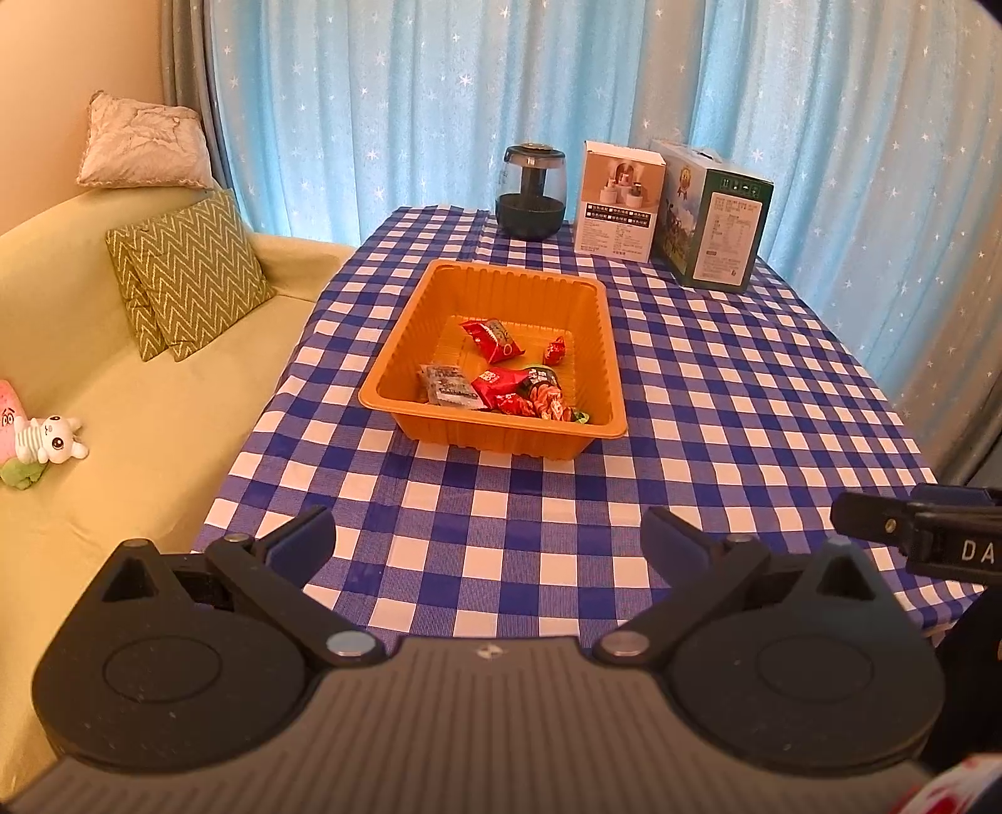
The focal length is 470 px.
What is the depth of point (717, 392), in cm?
50.5
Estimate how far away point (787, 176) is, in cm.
77.3
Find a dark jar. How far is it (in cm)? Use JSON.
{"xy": [531, 195], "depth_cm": 78.0}
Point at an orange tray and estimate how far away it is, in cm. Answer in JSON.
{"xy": [501, 432], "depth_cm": 39.0}
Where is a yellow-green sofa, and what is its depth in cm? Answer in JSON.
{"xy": [126, 401], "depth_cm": 89.2}
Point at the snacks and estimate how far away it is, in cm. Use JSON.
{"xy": [501, 376], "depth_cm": 45.2}
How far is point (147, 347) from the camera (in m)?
1.001
